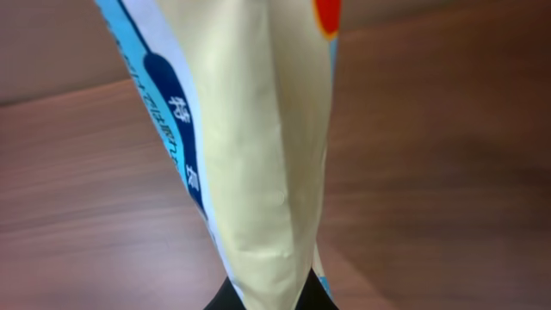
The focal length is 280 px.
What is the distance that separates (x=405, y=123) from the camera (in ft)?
1.037

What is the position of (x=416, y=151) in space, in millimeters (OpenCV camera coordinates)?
(155, -3, 300)

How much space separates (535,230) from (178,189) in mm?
368

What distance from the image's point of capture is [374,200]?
0.289 m

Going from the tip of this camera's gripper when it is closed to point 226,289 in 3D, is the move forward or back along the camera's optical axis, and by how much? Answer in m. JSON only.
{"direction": "back", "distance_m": 0.019}

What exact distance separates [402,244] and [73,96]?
559 mm

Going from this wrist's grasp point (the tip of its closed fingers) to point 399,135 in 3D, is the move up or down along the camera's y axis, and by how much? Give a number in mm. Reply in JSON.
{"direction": "up", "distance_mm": 56}

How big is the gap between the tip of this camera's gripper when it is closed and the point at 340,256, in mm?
203

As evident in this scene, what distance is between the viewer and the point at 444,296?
240mm

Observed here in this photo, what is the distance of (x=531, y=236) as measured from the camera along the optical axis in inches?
9.55

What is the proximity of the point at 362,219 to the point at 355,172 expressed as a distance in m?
0.051

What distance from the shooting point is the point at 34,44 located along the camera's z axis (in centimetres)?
41.5

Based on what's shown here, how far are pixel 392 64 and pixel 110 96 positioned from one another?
437mm

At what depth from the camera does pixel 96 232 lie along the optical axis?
0.357 meters

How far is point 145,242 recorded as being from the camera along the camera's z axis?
0.334 meters

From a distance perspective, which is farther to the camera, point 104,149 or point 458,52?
point 104,149

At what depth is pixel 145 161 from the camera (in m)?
0.387

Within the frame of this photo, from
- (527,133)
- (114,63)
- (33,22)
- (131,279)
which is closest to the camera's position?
(527,133)

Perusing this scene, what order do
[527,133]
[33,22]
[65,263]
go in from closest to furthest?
[527,133]
[65,263]
[33,22]

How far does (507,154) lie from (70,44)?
0.582m

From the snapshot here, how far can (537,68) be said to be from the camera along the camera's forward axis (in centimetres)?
30.4

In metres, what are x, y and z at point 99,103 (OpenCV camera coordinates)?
(-0.289, -0.084, 0.462)

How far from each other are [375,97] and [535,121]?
0.517 ft

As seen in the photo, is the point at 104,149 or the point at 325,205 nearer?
the point at 325,205

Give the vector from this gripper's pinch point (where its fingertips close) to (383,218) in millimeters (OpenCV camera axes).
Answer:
(111, 30, 185)

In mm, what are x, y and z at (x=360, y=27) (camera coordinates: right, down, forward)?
(123, -178, 391)
